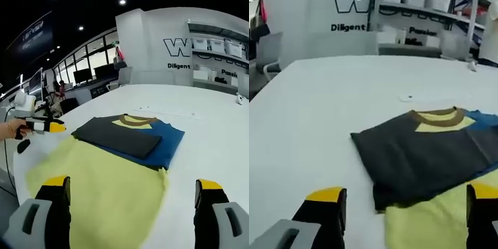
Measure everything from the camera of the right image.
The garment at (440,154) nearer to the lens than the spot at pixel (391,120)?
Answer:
yes
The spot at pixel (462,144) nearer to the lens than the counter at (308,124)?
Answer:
yes
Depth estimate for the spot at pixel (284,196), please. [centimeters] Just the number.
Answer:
17.0
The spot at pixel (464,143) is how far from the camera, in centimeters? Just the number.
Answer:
24.5
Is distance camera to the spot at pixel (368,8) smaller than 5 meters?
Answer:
yes
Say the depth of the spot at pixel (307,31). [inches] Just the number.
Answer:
74.8
